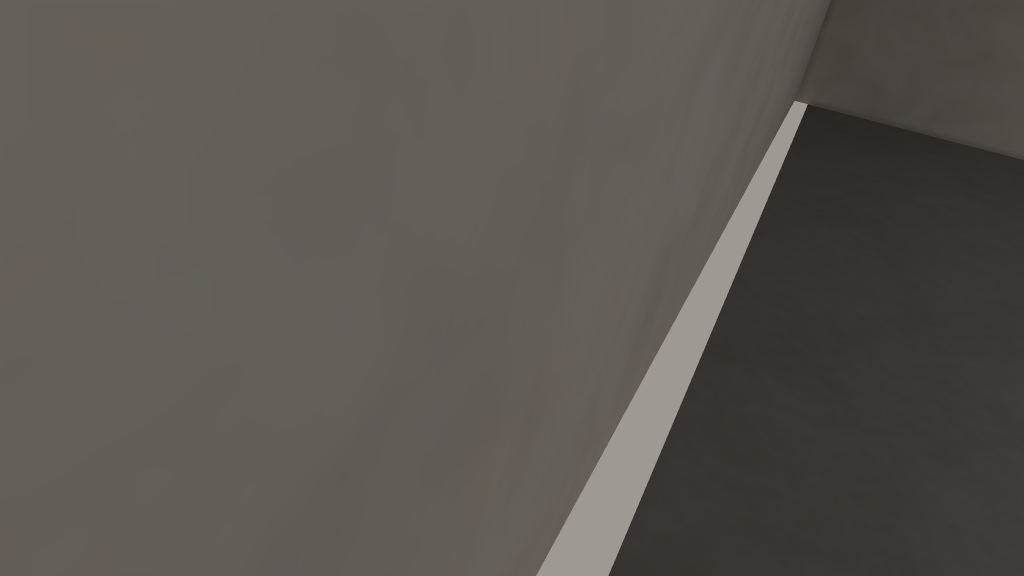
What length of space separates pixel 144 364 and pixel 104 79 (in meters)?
0.08

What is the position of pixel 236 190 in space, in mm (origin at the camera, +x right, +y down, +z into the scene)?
(-80, -28, 209)

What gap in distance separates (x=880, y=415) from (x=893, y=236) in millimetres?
1519

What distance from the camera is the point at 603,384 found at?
42.58 inches

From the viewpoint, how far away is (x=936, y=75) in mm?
5083

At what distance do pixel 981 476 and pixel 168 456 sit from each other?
1805 millimetres

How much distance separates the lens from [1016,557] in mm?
1368

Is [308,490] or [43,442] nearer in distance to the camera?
[43,442]

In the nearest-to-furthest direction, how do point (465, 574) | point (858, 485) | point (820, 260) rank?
1. point (465, 574)
2. point (858, 485)
3. point (820, 260)

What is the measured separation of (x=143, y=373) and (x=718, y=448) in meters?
1.44

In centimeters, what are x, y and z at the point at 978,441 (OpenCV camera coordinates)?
(110.0, 36.2, 170.5)

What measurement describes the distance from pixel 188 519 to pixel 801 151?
425.9cm

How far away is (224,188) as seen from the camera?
205 millimetres

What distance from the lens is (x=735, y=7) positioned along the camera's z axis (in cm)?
99.5

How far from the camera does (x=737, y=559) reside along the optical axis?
4.049ft

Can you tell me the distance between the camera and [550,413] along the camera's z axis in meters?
0.77

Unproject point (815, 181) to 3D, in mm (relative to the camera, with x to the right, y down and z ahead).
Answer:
(1481, -520, 3527)

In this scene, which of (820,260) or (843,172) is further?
(843,172)

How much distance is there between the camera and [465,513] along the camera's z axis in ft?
1.92

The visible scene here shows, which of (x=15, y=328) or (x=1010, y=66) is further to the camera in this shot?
(x=1010, y=66)

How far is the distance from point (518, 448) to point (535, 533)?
0.34 m

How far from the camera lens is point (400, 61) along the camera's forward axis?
10.46 inches

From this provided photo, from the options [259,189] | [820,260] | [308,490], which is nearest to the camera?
[259,189]
